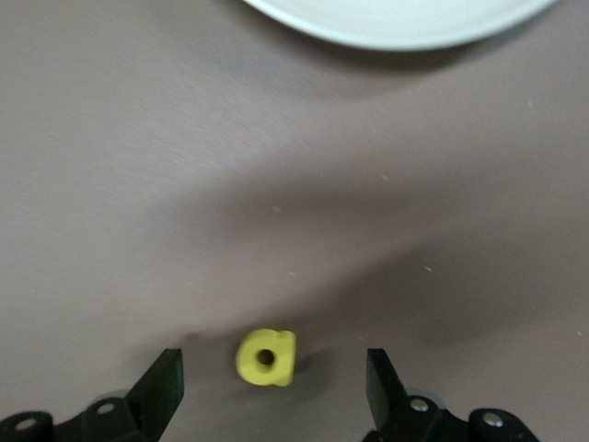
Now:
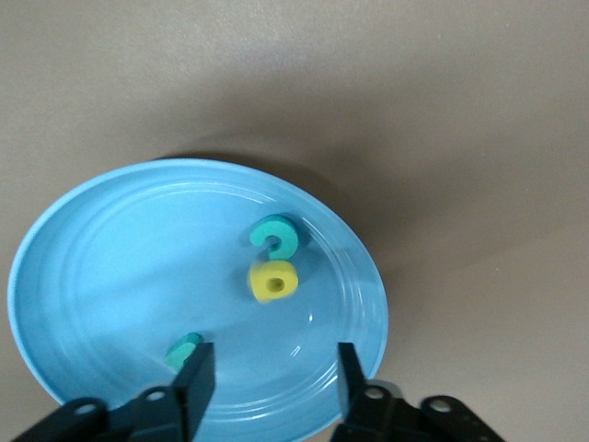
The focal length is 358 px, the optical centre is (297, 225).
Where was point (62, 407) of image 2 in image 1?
on the gripper
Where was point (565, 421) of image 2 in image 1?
out of view
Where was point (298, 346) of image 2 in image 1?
out of view
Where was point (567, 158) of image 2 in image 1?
[84, 340]
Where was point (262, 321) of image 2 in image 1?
out of view
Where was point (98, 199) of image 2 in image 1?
out of view
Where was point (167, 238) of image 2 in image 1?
out of view
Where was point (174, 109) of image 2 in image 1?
out of view
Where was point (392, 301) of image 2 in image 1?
out of view
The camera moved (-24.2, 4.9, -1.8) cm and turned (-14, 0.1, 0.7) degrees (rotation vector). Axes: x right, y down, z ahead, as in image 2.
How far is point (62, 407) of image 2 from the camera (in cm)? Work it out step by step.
Same point in image 1: it moves with the camera, so can't triangulate
Depth ≈ 10.6 cm
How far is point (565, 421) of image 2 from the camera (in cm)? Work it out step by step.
Same point in image 1: out of view, so can't triangulate
Depth ≈ 26.9 cm
